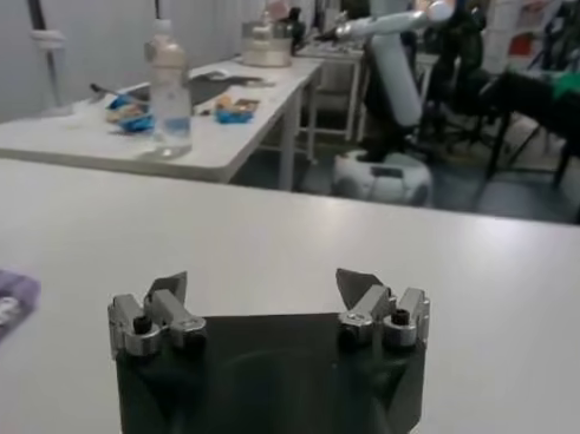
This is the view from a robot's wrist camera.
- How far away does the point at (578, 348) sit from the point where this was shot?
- 0.34 metres
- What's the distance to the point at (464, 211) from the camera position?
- 2.46 metres
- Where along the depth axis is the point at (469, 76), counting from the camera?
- 3.33 metres
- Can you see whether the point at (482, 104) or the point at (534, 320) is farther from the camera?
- the point at (482, 104)
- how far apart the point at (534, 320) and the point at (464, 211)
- 2.26 metres
